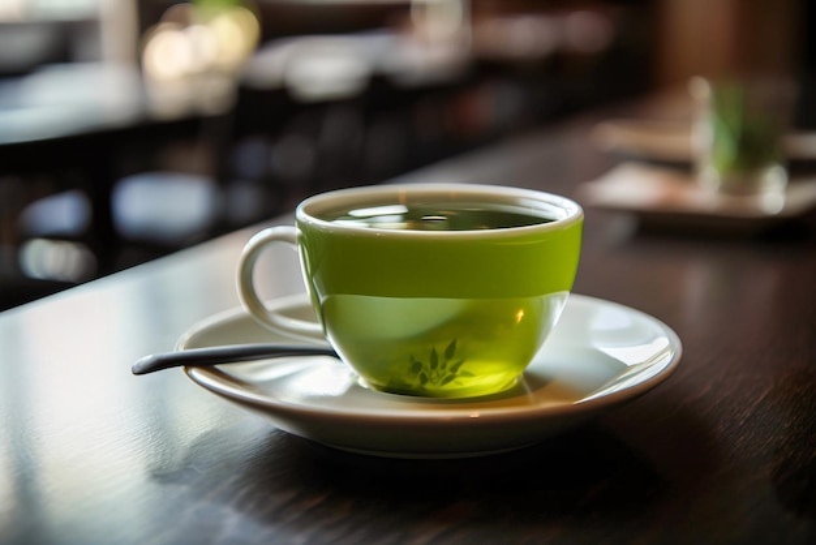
**Question:** Roughly how long would you say the green cup is, in centimeters? No need to be exact.
**Answer:** 11

**Question:** What's the distance from my viewpoint to the metal spoon, in centimeters? No need to be exact.
**Answer:** 50

**Question:** What's the straight distance from the green cup seen at (429, 280) over to the metal spoon seen at (224, 355), in centimeters? No need to be exact.
**Answer:** 7

